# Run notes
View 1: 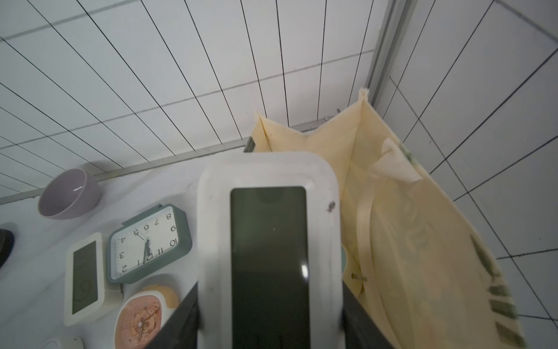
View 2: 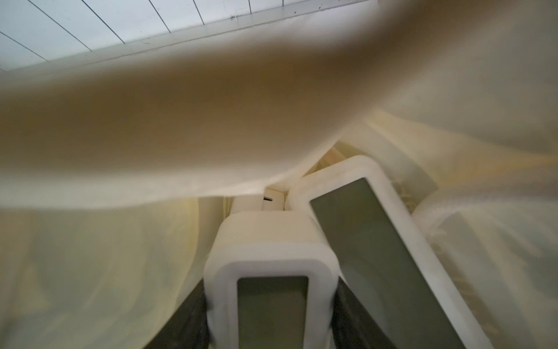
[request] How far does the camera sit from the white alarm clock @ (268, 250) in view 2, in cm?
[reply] 7.5
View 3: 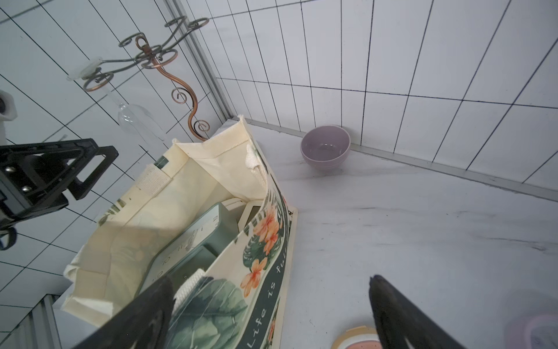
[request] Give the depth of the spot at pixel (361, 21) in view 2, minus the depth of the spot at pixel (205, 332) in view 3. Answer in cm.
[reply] 11.8
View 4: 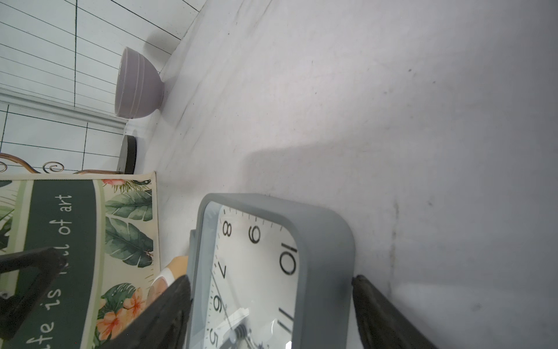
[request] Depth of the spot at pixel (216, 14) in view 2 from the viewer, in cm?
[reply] 29.4
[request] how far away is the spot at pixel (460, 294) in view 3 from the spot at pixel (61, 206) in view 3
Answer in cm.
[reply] 54.1
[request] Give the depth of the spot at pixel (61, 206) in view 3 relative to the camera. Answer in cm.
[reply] 22.0
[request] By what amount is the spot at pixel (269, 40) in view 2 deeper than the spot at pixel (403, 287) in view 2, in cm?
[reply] 15.7
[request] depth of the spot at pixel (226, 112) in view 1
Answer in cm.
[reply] 44.6
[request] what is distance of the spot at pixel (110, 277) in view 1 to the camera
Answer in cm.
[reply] 35.9
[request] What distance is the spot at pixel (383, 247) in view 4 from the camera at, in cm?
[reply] 9.3
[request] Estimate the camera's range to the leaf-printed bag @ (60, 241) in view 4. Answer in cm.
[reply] 23.6
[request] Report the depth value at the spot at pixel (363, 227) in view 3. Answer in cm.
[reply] 38.5
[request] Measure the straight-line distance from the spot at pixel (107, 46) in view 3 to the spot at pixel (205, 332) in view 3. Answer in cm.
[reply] 62.4
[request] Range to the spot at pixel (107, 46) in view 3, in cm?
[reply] 47.7
